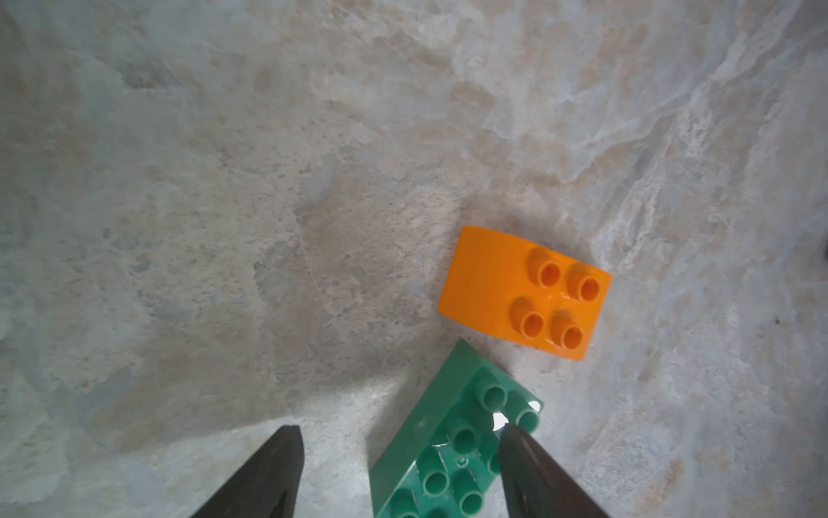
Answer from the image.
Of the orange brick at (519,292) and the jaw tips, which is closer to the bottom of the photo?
The jaw tips
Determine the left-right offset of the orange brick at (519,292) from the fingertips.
Right by 3.7 centimetres
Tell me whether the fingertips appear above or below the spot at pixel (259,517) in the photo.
Above
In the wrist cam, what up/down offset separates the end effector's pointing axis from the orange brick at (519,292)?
Up by 4.1 centimetres
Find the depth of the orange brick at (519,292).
9.2 centimetres
